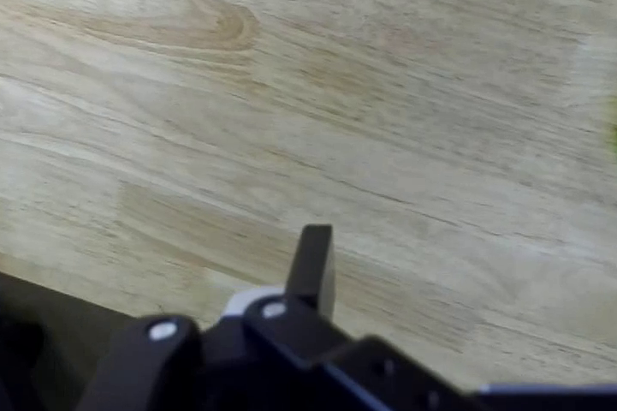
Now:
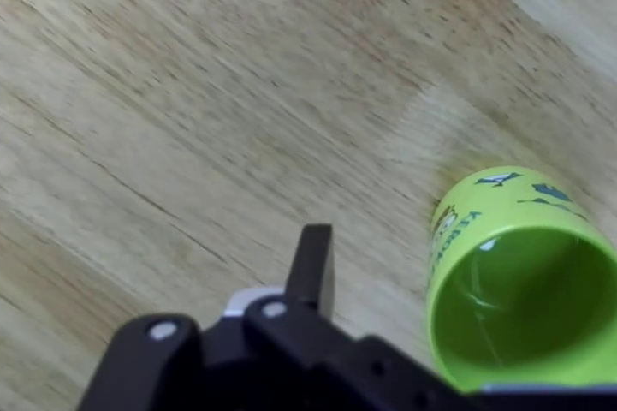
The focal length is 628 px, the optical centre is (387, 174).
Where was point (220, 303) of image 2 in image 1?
[464, 258]
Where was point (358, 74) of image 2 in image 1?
[523, 48]
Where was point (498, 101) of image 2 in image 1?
out of view
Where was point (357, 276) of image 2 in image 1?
[568, 206]
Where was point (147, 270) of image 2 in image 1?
[401, 249]
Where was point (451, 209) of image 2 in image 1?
out of view
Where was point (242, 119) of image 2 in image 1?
[441, 113]
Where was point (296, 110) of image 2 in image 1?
[481, 92]
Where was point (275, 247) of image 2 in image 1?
[495, 203]
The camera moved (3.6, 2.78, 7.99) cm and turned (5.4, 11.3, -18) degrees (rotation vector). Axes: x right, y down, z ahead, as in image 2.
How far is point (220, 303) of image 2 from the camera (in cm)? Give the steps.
In image 1: (464, 258)
Lens distortion: small
With the camera's turn undone = (464, 258) rotated by (-5.4, -11.3, 18) degrees = (302, 319)
Parallax in x = 302 - 220 = 82 px
Pixels from centre = 302 - 387 = -85 px
Depth = (focal length × move right - pixels from centre × move ahead) / parallax = (628 × 3.6 - (-85) × 7.99) / 82 = (2260.8 - (-679.15)) / 82 = 2939.95 / 82 = 35.9 cm
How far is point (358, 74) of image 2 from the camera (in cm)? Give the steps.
In image 1: (523, 48)
Lens distortion: small
With the camera's turn undone = (523, 48) rotated by (-5.4, -11.3, 18) degrees = (420, 138)
Parallax in y = 138 - 74 = 64 px
Pixels from centre = 138 - 174 = -36 px
Depth = (focal length × move down - pixels from centre × move ahead) / parallax = (628 × 2.78 - (-36) × 7.99) / 64 = (1745.84 - (-287.64)) / 64 = 2033.48 / 64 = 31.8 cm
